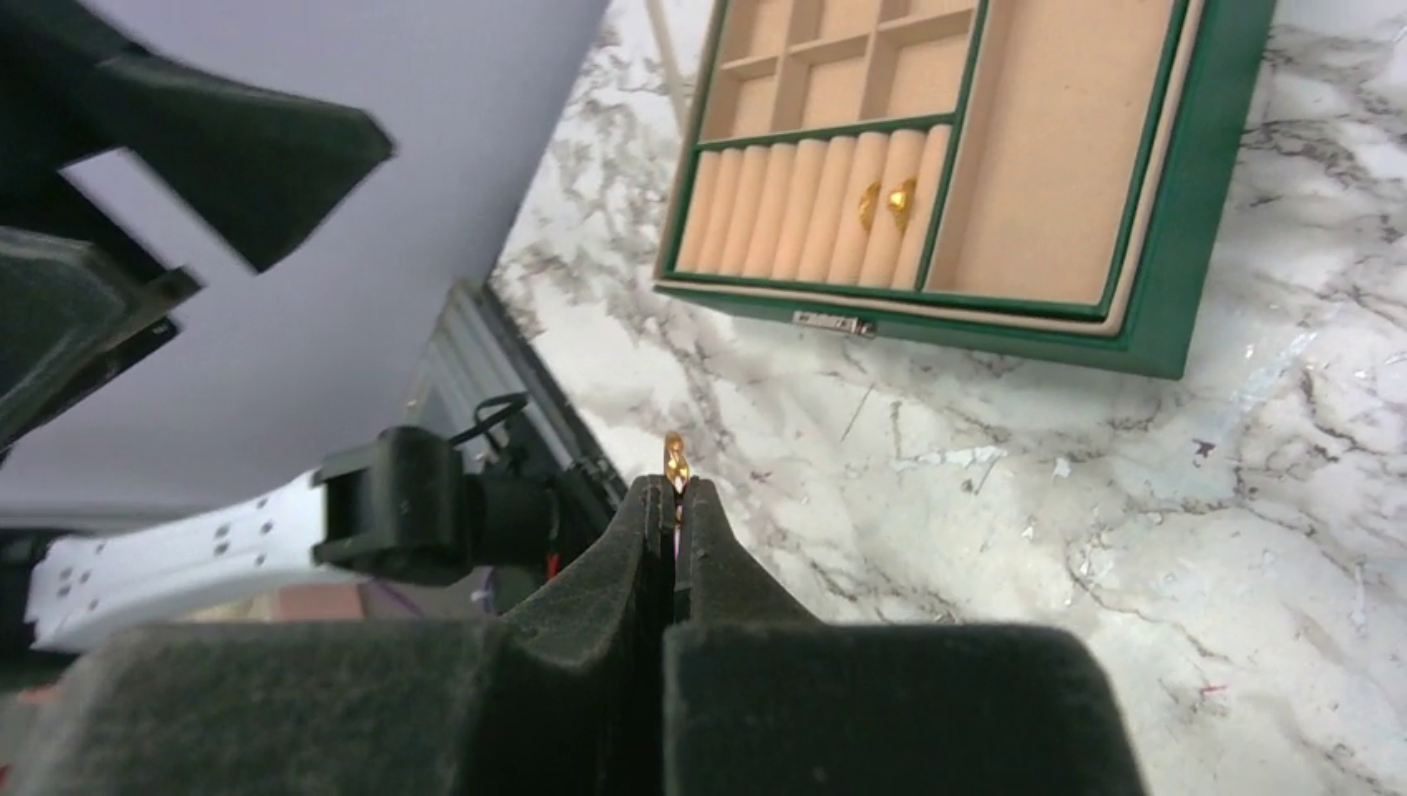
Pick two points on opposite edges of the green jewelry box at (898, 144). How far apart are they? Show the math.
Real size ≈ 23.3 cm
Endpoints: (690, 115), (1225, 190)
Size in the image = sqrt((1225 - 690)^2 + (190 - 115)^2) = 540 px
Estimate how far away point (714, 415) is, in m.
0.41
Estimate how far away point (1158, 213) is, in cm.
20.6
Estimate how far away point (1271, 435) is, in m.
0.23
